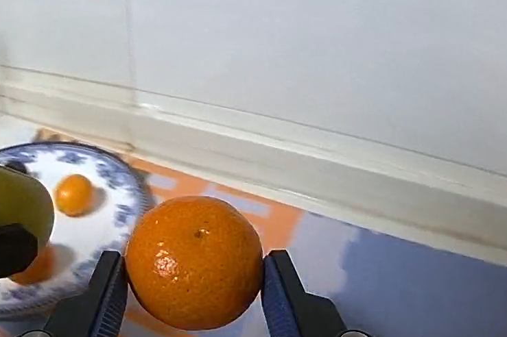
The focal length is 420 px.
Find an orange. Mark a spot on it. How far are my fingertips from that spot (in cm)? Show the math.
Where the fingertips would meet: pixel (197, 264), depth ≈ 12.9 cm
Orange: pixel (193, 262), depth ≈ 10.9 cm
Forward = object depth - fingertip depth = 10.9 - 12.9 = -2.0 cm
Right of the fingertips ≈ -0.1 cm
Down from the fingertips ≈ -0.6 cm
Straight-line distance = √(forward² + right² + down²) = √((-2.0)² + (-0.1)² + (-0.6)²) = 2.1 cm
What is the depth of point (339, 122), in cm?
33.9
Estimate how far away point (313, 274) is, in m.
0.288
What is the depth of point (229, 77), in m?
0.367
